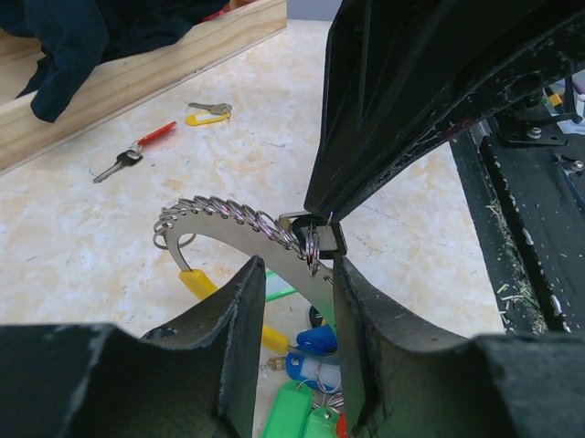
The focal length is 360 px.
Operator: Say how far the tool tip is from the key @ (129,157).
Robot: 284 millimeters
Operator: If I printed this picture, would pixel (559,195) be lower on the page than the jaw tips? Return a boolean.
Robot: false
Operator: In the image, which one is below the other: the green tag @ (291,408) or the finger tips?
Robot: the green tag @ (291,408)
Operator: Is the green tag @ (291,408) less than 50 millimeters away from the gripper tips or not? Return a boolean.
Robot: false
